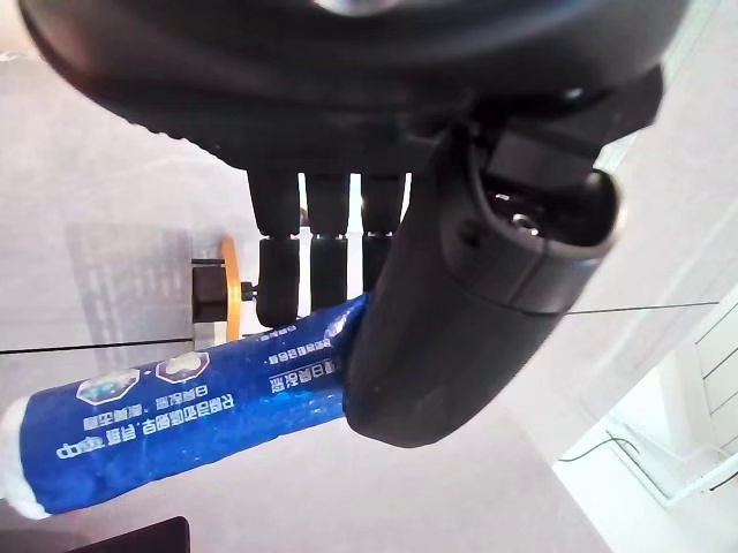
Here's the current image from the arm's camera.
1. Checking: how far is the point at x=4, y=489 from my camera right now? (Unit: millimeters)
82 mm.
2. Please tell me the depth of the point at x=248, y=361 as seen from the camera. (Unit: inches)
4.0 in.
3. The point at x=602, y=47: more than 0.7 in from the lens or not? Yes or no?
Yes.
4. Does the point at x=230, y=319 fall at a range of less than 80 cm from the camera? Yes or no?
Yes.
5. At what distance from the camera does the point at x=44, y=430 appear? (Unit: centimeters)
8.6 cm.
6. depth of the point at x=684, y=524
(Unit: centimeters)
154.3 cm.
